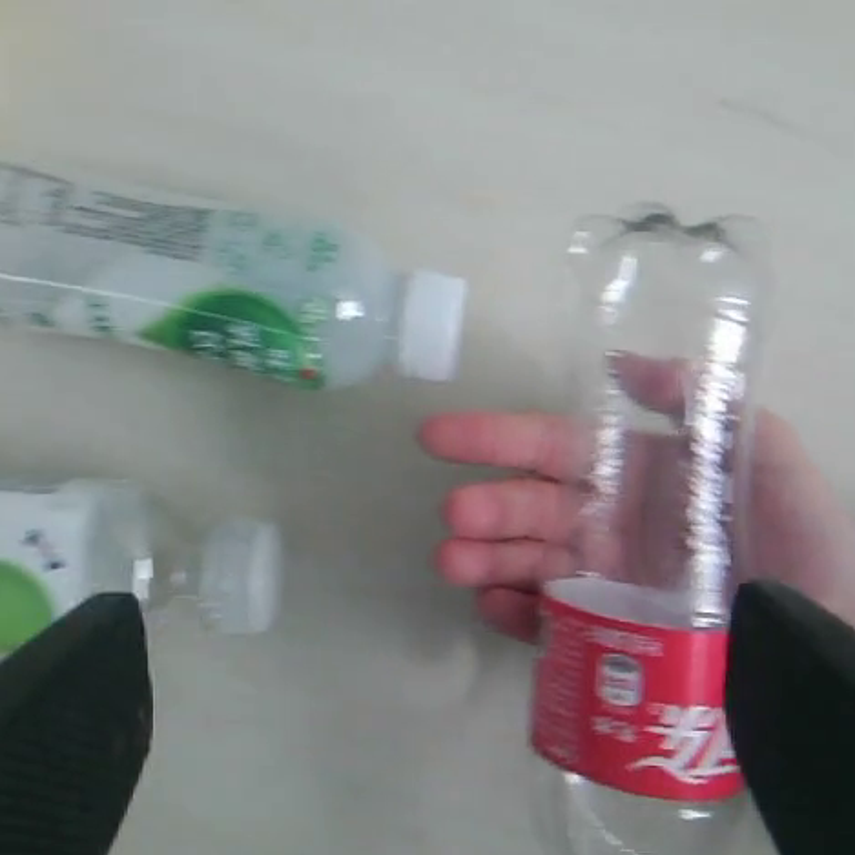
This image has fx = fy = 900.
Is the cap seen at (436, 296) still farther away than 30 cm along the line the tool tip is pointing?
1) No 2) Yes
1) No

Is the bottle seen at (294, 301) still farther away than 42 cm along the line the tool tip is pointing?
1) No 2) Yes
1) No

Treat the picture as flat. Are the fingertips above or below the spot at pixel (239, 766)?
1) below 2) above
2) above

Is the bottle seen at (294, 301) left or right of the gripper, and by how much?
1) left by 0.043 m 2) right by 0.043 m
1) left by 0.043 m

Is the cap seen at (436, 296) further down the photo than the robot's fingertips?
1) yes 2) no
2) no

